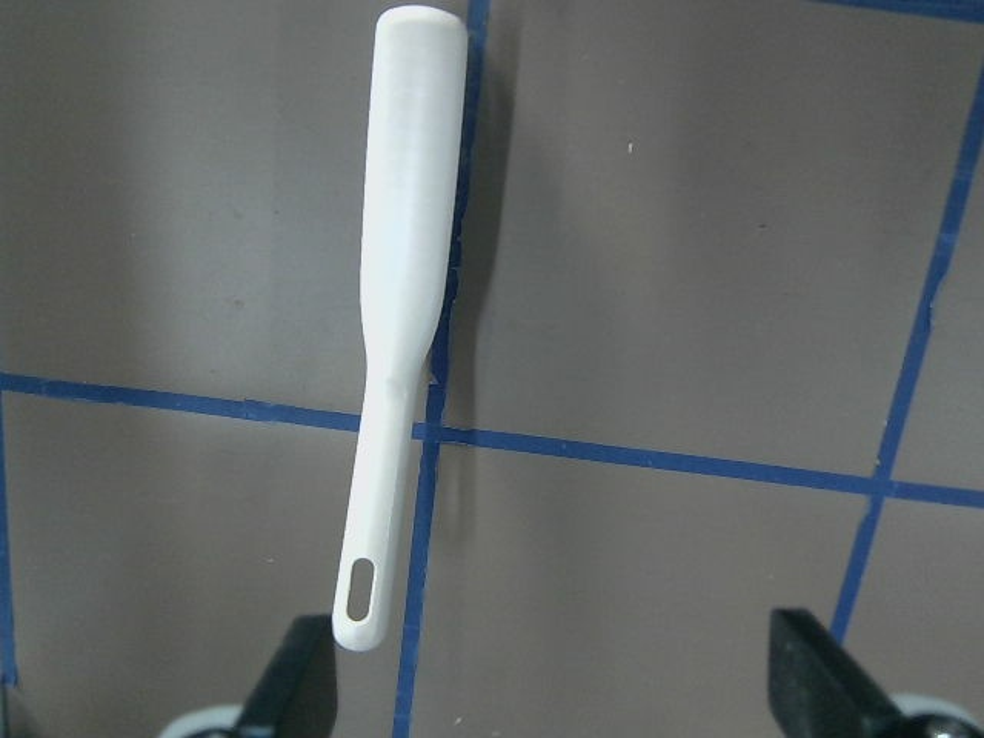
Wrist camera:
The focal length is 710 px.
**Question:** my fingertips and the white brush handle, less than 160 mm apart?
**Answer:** no

